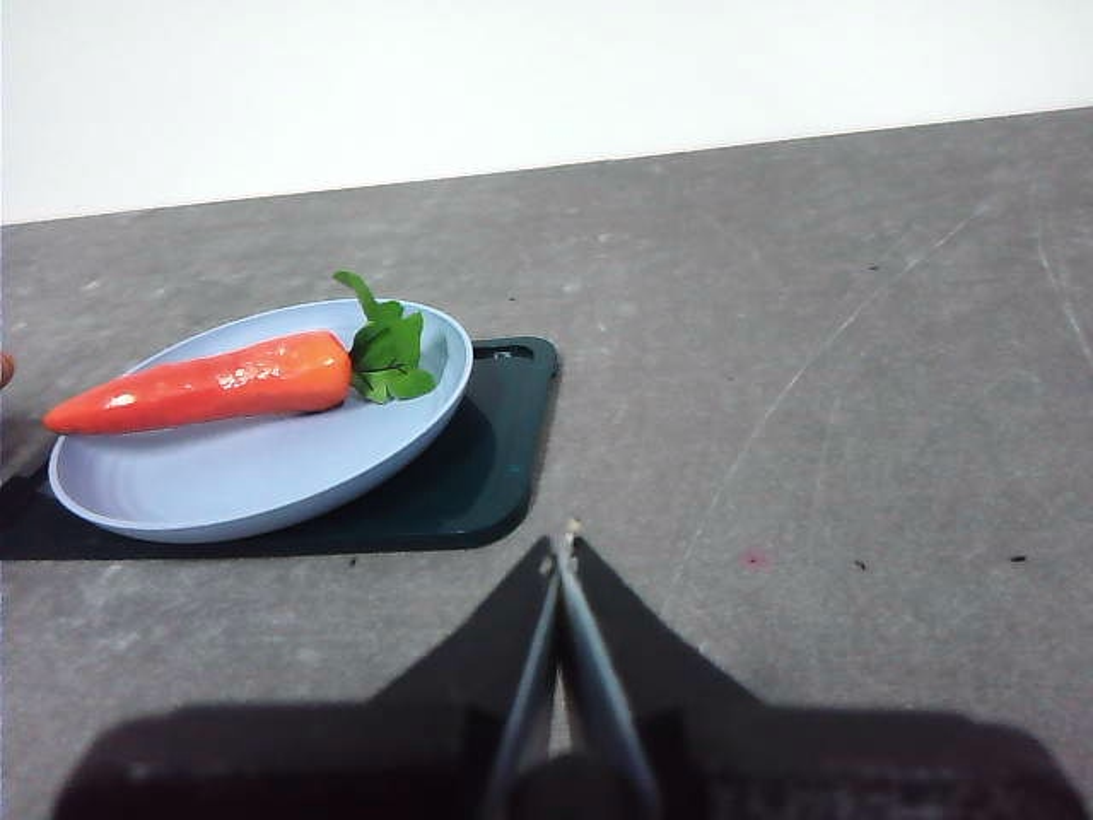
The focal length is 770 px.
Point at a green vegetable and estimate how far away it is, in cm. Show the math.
Pixel: (385, 354)
Edge pixels: (354, 338), (420, 326)
Span in the image = √((420 - 354)² + (338 - 326)²) = 67 px
Actual span ≈ 3.4 cm
Distance from the camera = focal length × actual span / span in the image = 770 × 3.4 / 67 = 39.1 cm
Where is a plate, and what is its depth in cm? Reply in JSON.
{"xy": [263, 474], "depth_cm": 36.2}
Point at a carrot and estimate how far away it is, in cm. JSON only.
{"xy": [301, 371], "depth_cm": 37.4}
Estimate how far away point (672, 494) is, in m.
0.32
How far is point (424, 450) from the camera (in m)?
0.36
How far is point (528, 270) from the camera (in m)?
0.54
